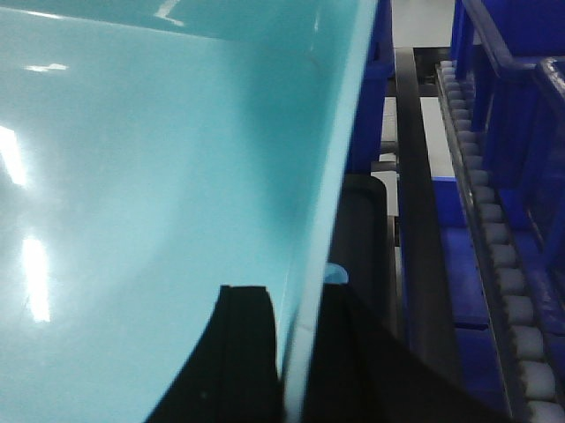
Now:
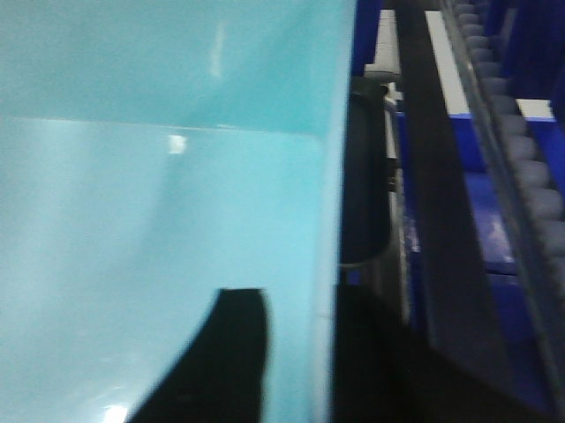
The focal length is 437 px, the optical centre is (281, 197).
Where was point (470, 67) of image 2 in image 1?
[460, 158]
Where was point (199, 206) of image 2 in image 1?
hidden
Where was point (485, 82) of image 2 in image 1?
[470, 173]
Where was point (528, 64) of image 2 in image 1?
[501, 162]
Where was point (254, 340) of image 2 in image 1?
on the gripper
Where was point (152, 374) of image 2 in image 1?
hidden
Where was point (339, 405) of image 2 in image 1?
on the gripper
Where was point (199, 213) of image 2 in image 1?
hidden
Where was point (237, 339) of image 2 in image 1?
on the gripper
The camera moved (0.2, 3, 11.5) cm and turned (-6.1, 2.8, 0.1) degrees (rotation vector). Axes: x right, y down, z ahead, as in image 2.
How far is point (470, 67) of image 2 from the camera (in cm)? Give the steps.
Same point in image 1: (460, 158)
Lens distortion: small
Corrected for the turn = (460, 158) rotated by (6.1, -2.8, -0.1) degrees = (438, 111)
Shift in y = 111 - 67 = 44 px
Pixels from centre = 111 - 197 = -86 px
Depth = (focal length * move down - pixels from centre * move ahead) / shift = (437 * 3 - (-86) * 11.5) / 44 = (1311 - (-989)) / 44 = 2300 / 44 = 52.3 cm
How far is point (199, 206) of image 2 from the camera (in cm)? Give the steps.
Same point in image 1: hidden, so can't triangulate
Depth by eye ≈ 20.9 cm
